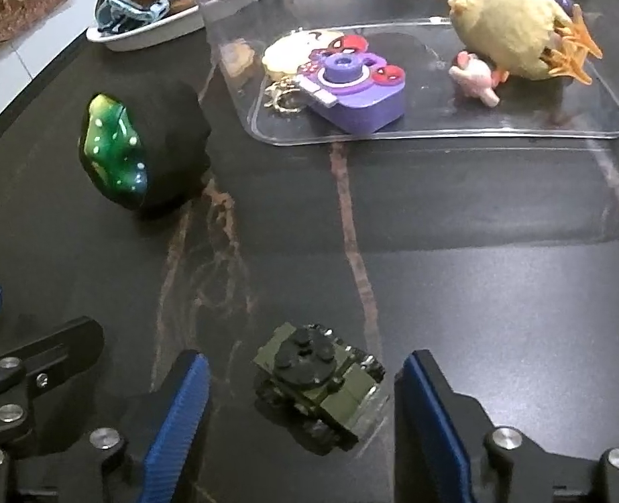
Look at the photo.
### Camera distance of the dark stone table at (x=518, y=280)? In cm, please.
About 13.8 centimeters.

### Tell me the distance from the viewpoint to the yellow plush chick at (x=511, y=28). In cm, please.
Looks like 17.0 centimeters.

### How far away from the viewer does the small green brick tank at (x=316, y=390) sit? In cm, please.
The camera is 10.4 centimeters from the small green brick tank at (x=316, y=390).

